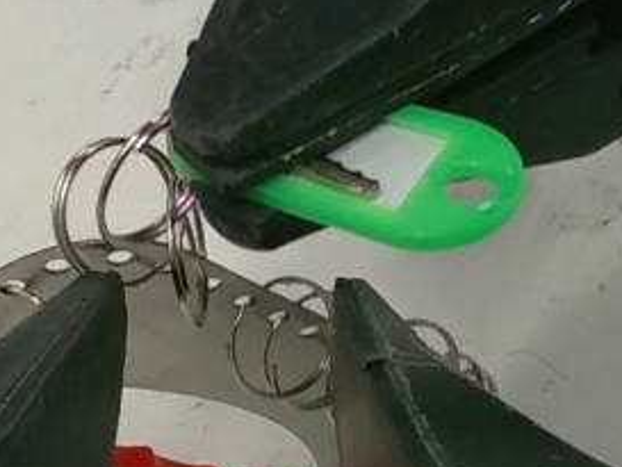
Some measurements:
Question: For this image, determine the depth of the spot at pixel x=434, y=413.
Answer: 9.3 centimeters

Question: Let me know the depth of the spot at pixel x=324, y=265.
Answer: 32.4 centimeters

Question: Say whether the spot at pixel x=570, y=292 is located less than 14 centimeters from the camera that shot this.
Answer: No

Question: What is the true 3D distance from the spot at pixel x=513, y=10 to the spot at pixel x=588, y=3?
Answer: 2.5 centimeters

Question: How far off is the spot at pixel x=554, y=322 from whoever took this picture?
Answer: 29.7 centimeters

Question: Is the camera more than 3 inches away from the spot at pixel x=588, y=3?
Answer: Yes

